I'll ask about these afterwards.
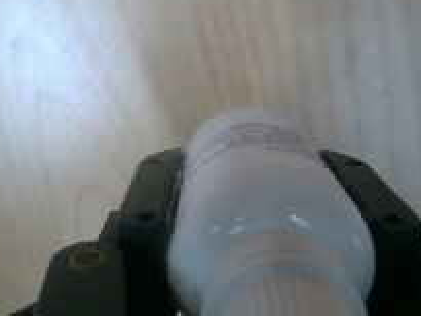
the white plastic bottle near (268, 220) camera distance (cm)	6.9
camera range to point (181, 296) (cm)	7.2
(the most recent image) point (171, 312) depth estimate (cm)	7.8
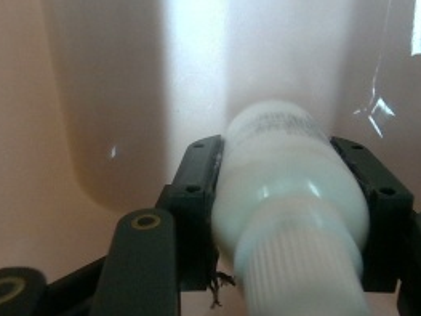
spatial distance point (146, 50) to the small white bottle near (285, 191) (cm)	7.0
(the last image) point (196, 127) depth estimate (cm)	12.5
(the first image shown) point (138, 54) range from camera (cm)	11.9
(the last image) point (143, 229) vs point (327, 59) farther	point (327, 59)
